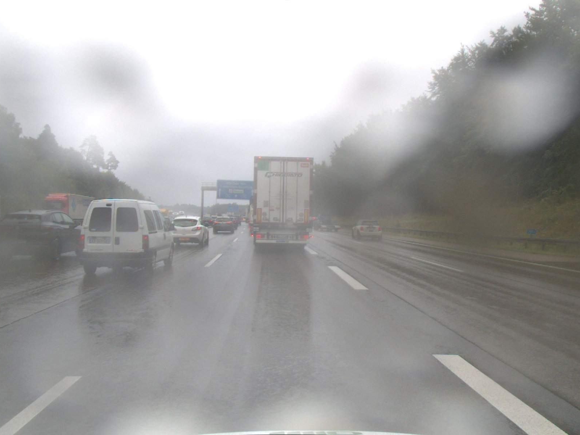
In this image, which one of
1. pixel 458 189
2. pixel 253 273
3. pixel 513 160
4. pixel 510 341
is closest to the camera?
pixel 510 341

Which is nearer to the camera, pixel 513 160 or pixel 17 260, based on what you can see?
pixel 17 260

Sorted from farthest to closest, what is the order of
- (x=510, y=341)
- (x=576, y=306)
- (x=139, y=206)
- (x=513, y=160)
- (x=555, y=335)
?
(x=513, y=160), (x=139, y=206), (x=576, y=306), (x=555, y=335), (x=510, y=341)

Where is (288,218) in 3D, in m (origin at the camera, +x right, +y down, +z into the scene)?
(-0.08, 0.04, 25.45)

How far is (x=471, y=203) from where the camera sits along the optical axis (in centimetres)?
5888

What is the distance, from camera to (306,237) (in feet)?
84.3

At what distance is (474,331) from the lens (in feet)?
25.9

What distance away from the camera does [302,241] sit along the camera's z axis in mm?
25480

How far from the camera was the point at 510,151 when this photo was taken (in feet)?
166

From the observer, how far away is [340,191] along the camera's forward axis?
83.5 ft

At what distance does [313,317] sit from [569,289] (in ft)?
44.9

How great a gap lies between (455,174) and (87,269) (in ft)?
197

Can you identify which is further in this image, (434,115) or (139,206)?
(434,115)

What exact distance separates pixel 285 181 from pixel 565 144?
2491 centimetres

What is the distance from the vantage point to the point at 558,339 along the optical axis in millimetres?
7536

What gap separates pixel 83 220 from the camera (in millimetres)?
14347

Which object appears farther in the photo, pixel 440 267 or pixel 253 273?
pixel 253 273

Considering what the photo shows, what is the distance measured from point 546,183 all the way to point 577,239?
671 inches

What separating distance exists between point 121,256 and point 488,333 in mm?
9451

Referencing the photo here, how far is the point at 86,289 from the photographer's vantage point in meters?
14.3

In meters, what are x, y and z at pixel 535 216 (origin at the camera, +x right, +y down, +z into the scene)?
(15.55, -0.07, 37.16)

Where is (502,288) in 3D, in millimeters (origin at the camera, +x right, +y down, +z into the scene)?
(4745, 1517, 13100)

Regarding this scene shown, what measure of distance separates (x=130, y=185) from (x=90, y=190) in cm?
100
